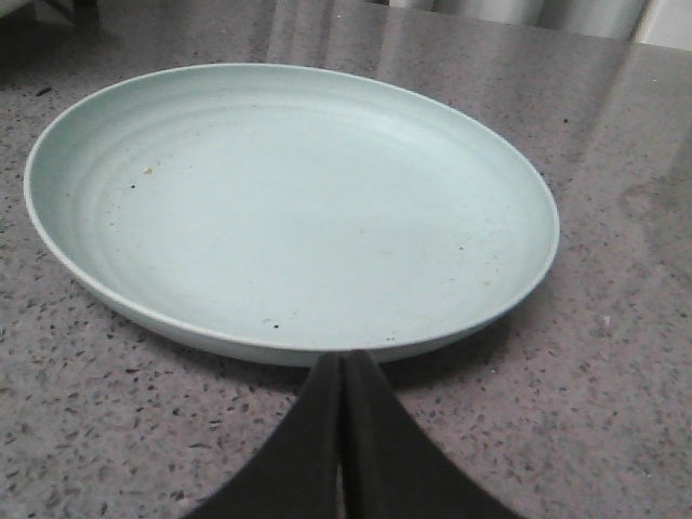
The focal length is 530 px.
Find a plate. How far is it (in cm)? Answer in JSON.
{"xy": [282, 207], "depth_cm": 23.1}
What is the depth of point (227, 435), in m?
0.146
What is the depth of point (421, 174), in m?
0.266
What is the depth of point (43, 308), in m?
0.171
